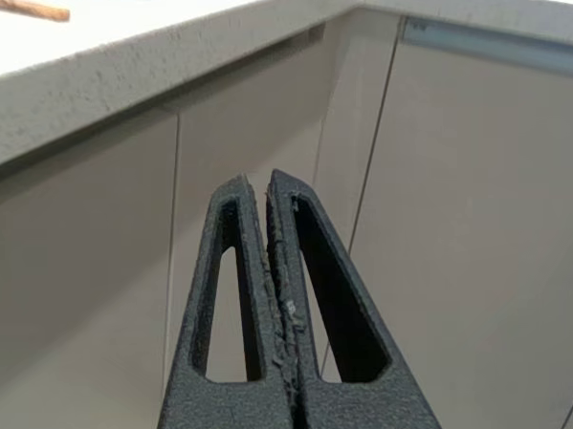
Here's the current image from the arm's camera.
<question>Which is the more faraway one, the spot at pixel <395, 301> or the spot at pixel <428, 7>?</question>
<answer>the spot at pixel <395, 301></answer>
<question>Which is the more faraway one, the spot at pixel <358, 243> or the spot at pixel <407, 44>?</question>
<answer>the spot at pixel <358, 243></answer>
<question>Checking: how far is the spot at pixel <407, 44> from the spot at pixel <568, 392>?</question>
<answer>496mm</answer>
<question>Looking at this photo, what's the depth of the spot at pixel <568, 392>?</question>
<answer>849mm</answer>
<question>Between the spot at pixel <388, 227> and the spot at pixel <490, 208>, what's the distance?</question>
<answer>131mm</answer>
